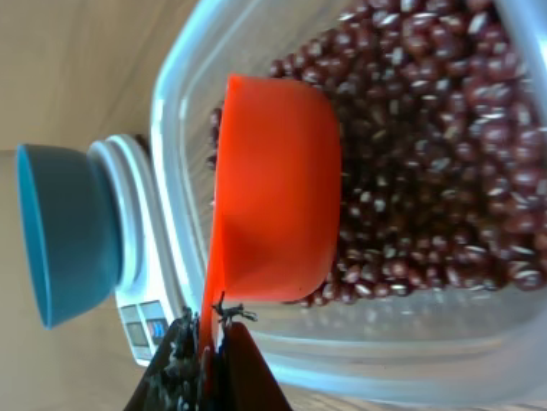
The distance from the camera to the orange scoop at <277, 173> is 0.107 m.
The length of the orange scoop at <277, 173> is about 0.056 m.
